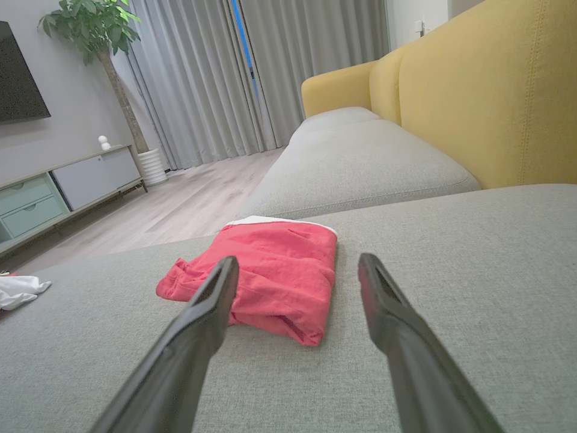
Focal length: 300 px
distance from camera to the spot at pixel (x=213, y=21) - 3412 mm.
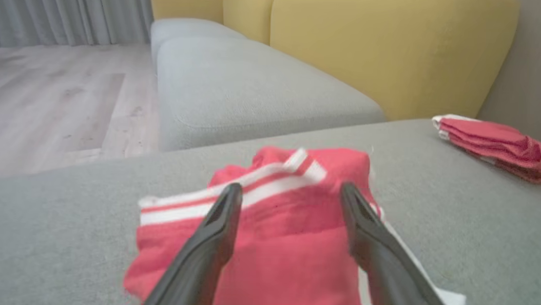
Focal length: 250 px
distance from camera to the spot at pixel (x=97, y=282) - 165 mm.
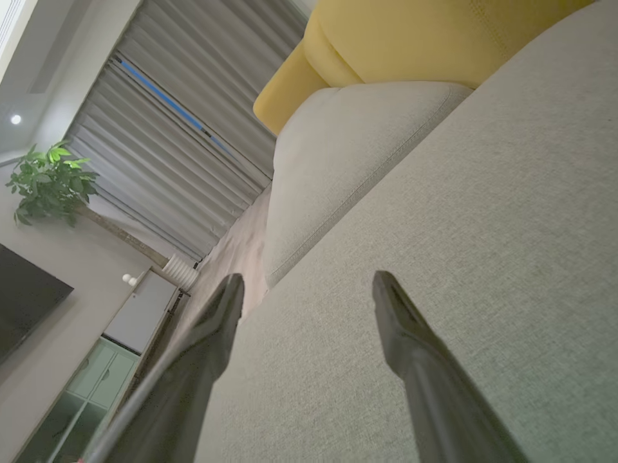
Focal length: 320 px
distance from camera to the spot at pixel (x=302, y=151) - 1045 mm.
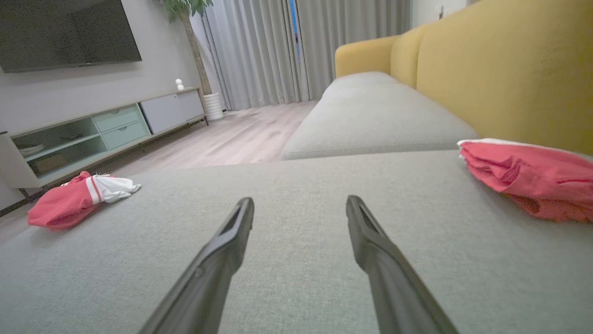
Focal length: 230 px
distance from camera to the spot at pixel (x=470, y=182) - 300 mm.
